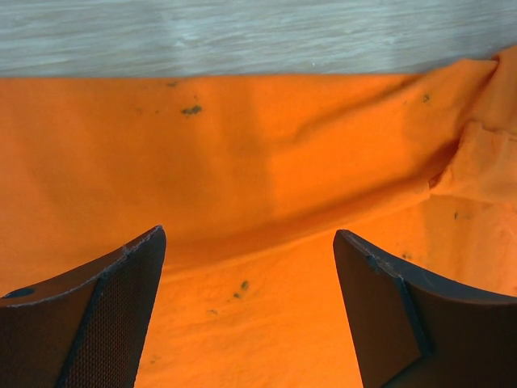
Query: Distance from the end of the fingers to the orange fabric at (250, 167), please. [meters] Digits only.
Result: 0.083
